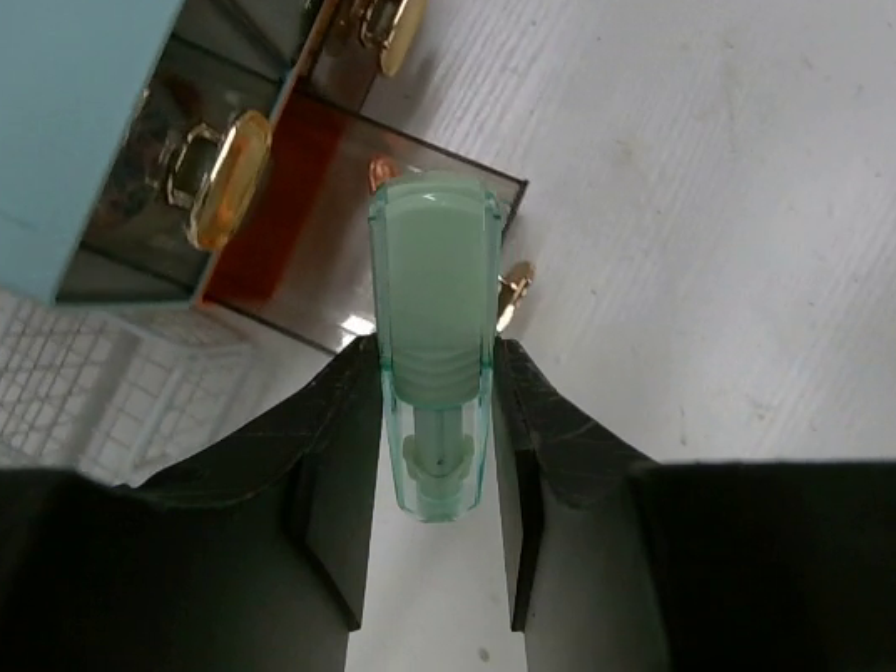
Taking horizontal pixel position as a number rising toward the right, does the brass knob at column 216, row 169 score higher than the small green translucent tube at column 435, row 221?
no
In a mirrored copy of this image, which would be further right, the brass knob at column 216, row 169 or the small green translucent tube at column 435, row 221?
the brass knob
